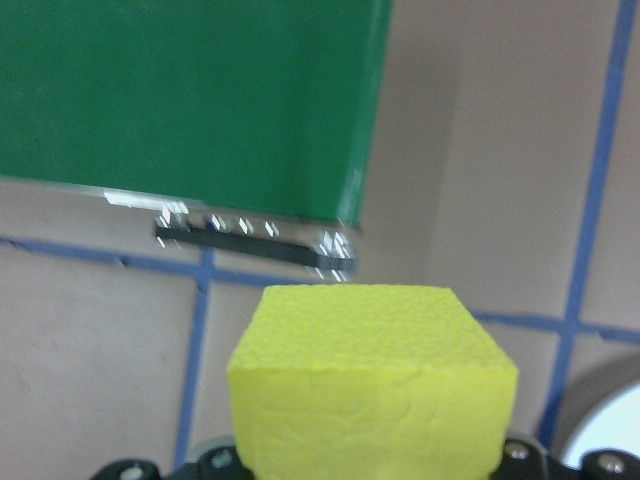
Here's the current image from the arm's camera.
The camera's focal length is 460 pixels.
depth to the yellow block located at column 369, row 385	103 mm.
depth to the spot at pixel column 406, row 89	297 mm.
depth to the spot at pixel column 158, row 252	320 mm.
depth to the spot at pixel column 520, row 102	292 mm.
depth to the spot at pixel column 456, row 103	295 mm.
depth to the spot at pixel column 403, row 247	303 mm.
